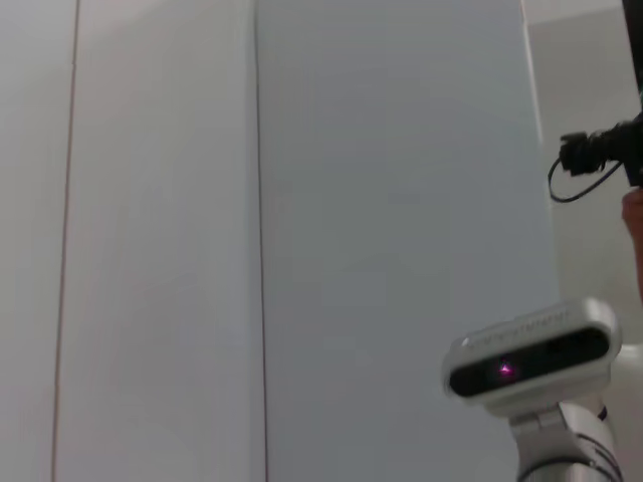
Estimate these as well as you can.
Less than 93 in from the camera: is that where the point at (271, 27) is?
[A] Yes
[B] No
A
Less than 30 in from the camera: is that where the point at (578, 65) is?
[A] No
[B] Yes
A
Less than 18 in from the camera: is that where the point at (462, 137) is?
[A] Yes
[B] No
B
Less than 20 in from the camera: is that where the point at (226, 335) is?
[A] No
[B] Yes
A
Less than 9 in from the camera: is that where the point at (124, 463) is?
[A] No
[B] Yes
A
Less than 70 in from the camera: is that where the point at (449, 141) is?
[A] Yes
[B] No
A
